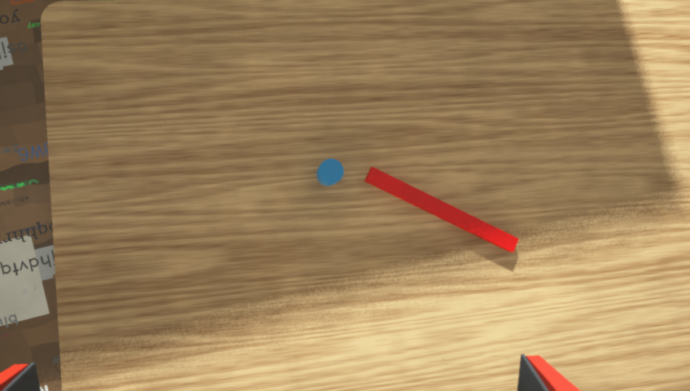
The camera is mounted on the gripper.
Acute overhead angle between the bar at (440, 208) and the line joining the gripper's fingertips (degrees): 26
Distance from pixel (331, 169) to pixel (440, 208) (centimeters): 10.3
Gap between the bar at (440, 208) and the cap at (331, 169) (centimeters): 2.2
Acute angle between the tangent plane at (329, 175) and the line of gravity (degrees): 90
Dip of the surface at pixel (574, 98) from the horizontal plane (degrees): 0
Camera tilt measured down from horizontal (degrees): 83
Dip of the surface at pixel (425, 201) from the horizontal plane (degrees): 0
